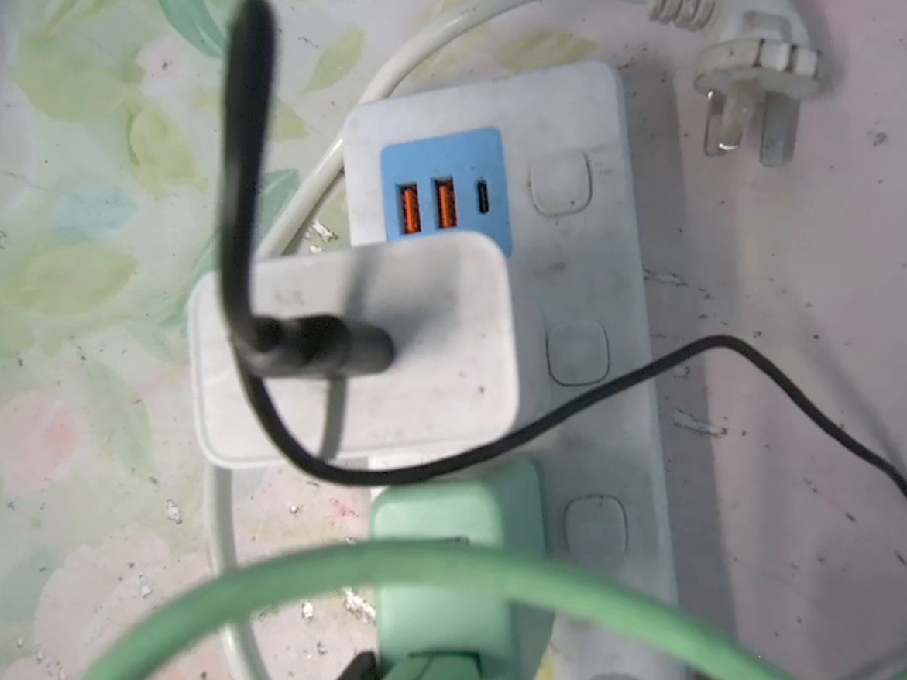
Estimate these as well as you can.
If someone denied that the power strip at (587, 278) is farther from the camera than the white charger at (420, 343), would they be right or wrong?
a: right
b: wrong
b
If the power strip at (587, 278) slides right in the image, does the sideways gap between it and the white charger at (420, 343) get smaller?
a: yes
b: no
b
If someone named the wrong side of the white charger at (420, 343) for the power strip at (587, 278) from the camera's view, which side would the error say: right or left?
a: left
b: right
a
